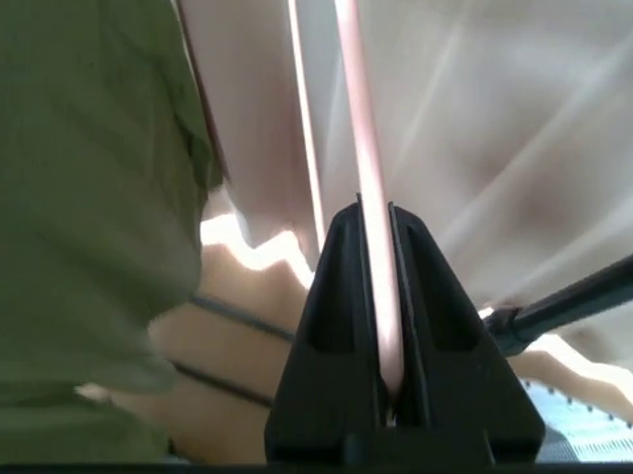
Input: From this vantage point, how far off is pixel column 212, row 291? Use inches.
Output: 41.1
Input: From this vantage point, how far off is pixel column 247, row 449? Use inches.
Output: 37.6
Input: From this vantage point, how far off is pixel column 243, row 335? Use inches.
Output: 40.2
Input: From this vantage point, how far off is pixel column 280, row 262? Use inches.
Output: 42.4
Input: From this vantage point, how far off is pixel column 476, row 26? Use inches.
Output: 15.1
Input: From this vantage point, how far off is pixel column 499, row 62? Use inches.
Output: 16.4
